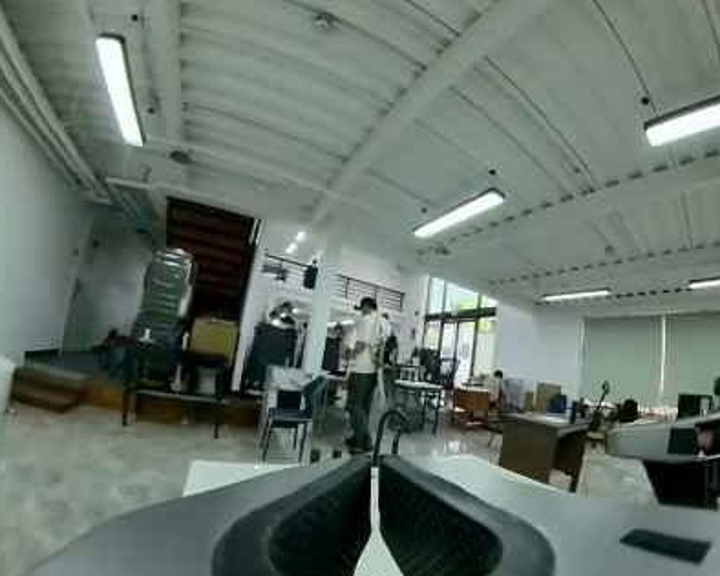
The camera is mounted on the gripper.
Input: Distance of the point at 220,224 from the lens?
Output: 12.1 feet
Input: What is the depth value of the point at 189,267?
Output: 10.2 feet
Input: I need to know: is the point at 176,423 over 3 feet from the camera?
Output: yes
Input: Estimate how far from the lens the point at 298,331 is.
Output: 12.2 feet
Input: Depth to the point at 196,428, please.
Output: 7.9 feet
Input: Which object lies further away from the lens, the point at 159,174 or the point at 477,361?
Output: the point at 477,361
